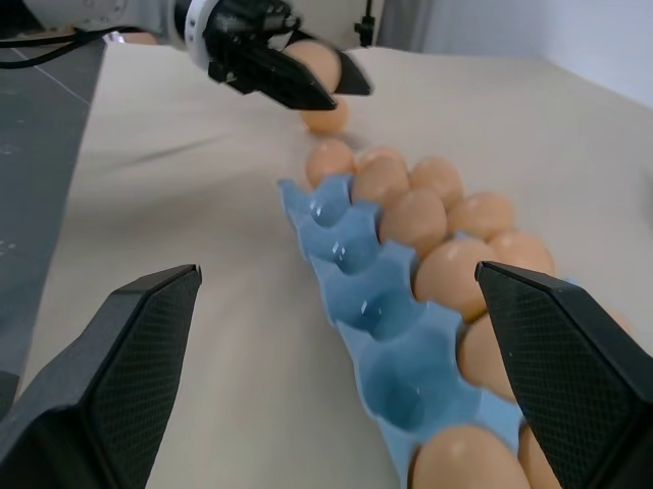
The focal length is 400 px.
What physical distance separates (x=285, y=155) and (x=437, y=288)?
0.712 feet

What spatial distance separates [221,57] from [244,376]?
0.22m

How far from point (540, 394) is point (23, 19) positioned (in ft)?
1.17

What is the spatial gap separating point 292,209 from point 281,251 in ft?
0.10

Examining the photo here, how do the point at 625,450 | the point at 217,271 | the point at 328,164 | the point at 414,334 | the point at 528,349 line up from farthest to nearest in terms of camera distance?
the point at 328,164
the point at 217,271
the point at 414,334
the point at 528,349
the point at 625,450

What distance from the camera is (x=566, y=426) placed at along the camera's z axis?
0.226 feet

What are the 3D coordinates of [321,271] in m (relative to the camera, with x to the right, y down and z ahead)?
(0.001, 0.016, 0.219)

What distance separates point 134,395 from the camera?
65 mm

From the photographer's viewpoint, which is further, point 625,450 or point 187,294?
point 187,294

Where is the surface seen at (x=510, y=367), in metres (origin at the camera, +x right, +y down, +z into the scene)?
(0.042, 0.028, 0.088)

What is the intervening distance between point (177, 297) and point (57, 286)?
19.2cm

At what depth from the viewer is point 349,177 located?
299 mm

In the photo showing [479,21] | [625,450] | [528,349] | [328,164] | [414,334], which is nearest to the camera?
[625,450]

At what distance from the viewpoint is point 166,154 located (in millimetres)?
355

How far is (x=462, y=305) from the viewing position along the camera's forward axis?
204 mm

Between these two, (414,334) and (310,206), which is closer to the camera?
(414,334)

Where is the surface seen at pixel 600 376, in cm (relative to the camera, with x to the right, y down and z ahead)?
(4.3, 2.1, 6.2)

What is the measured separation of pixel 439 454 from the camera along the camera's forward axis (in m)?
0.14

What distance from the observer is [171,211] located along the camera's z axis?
0.29m

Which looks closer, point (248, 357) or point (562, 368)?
point (562, 368)

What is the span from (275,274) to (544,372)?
19.6 cm

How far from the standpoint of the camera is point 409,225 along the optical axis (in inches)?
9.62

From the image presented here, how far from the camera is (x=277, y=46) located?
301mm
